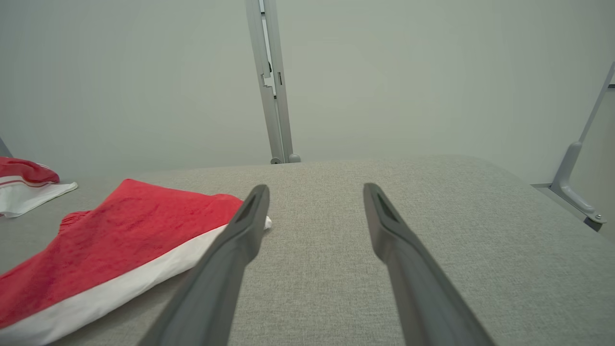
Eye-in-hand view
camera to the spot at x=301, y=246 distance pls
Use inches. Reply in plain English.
In camera coordinates, the spot at x=301, y=246 has a depth of 10.3 in.
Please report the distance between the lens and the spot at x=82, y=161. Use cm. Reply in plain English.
The spot at x=82, y=161 sits 82.1 cm from the camera.
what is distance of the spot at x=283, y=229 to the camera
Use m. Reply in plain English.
The range from the camera to the spot at x=283, y=229 is 0.288 m.
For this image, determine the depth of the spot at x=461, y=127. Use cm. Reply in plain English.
Measured from the camera, the spot at x=461, y=127 is 74.6 cm away.
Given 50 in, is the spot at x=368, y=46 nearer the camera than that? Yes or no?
yes
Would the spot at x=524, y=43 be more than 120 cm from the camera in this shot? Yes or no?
no
